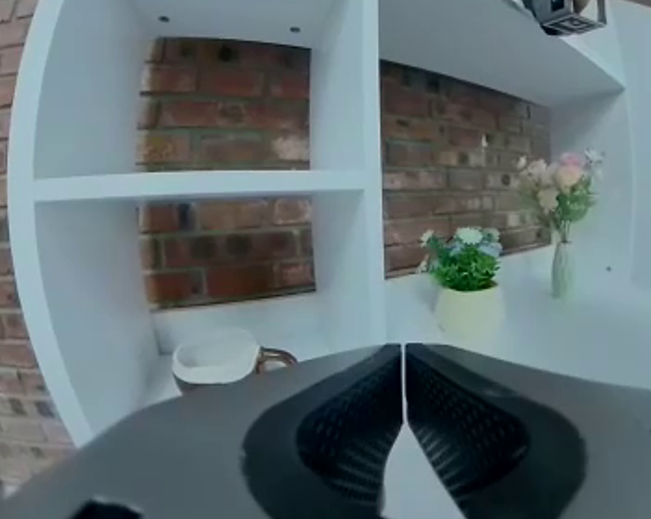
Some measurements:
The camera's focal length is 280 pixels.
Prompt: Could you work out the distance between point (614, 147) and point (256, 115), in centimetres? Answer in JSON.
Response: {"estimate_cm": 82.5}

Prompt: Could you work out the distance between point (410, 308) and point (492, 327), in centimetres? Answer in JSON.
Response: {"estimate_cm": 15.7}

Prompt: Could you work out the distance between point (219, 154) and point (555, 126), in centimetres? Answer in JSON.
Response: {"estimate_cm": 85.7}

Prompt: How far off is point (492, 327) from whoever took this picture, in centimetres? Answer in JSON.
Response: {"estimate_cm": 42.0}

Prompt: What's the camera depth reading for point (410, 308), in centimetres? Answer in JSON.
Response: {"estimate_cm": 52.3}

